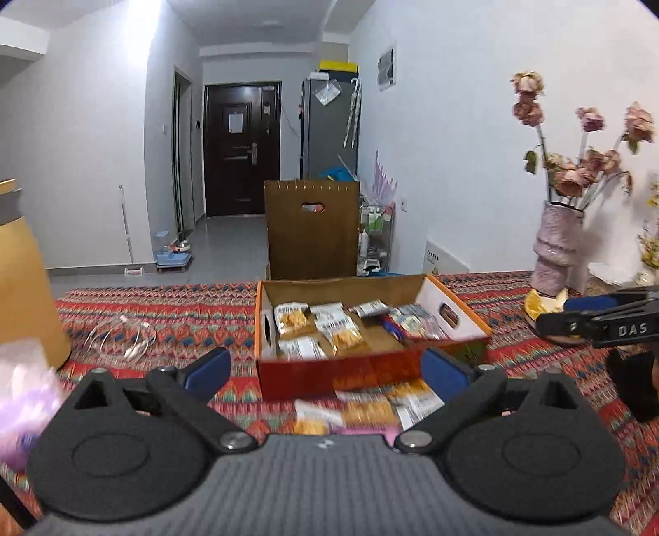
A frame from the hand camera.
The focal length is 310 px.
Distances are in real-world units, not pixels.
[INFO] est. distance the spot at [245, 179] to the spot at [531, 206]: 4.32 metres.
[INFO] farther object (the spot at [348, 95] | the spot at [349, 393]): The spot at [348, 95].
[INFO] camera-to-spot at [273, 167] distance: 4.52 metres.
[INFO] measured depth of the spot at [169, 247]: 2.79 metres.
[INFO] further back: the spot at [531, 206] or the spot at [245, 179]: The spot at [245, 179].
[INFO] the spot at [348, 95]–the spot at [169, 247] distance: 2.35 metres.
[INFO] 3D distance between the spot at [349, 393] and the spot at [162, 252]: 2.82 metres.
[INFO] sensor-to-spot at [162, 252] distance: 2.66 metres.
